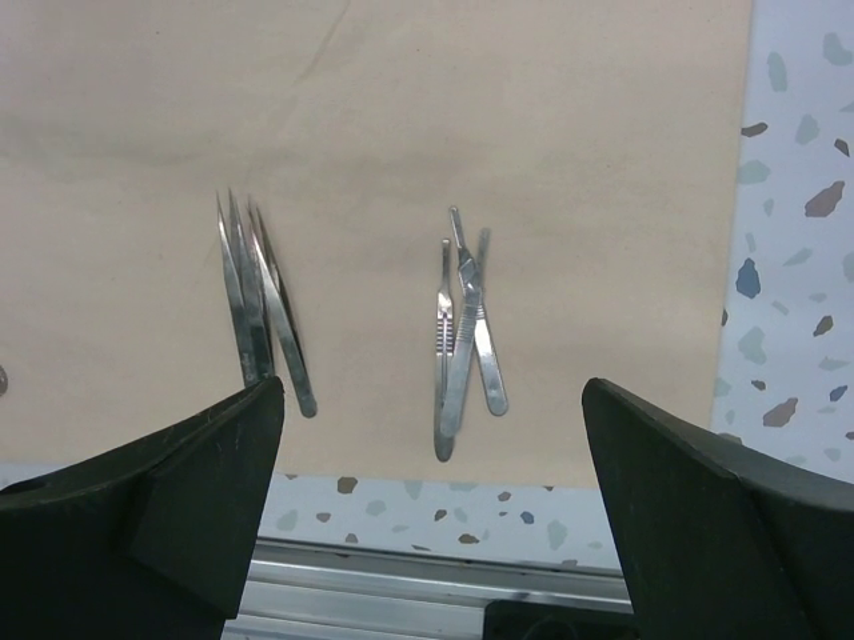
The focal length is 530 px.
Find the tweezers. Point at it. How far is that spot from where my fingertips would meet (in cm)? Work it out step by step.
Where the fingertips would meet: at (432, 391), depth ≈ 14.9 cm
Tweezers: at (259, 303), depth ≈ 31.3 cm
Forward = object depth - fingertip depth = 31.3 - 14.9 = 16.4 cm
Right of the fingertips ≈ -10.5 cm
Down from the fingertips ≈ -3.3 cm
Straight-line distance = sqrt(forward^2 + right^2 + down^2) = sqrt(16.4^2 + (-10.5)^2 + (-3.3)^2) = 19.8 cm
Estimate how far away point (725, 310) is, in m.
0.288
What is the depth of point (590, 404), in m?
0.145
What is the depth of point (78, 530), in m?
0.064
